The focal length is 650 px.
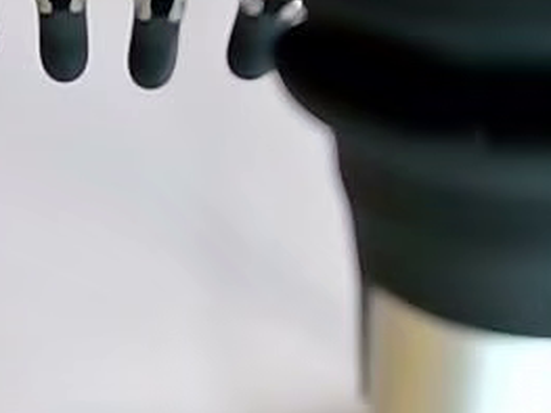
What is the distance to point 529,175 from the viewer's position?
0.217 feet

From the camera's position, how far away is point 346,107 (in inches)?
2.74

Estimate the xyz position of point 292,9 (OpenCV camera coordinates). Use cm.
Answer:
(0.3, -3.2, 10.6)

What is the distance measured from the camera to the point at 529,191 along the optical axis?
2.67 inches

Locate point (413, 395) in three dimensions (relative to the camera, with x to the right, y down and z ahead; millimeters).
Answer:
(17, 25, 91)

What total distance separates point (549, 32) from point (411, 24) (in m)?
0.010

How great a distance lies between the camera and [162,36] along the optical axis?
167 mm

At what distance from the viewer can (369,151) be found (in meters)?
0.070

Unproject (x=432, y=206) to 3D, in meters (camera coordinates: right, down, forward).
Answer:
(0.016, 0.000, 0.073)

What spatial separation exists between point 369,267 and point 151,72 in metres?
0.123

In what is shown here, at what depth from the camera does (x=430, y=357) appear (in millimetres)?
87

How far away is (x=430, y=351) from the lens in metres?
0.087

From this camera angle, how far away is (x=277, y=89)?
408 mm

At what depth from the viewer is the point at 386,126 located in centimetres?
6.7
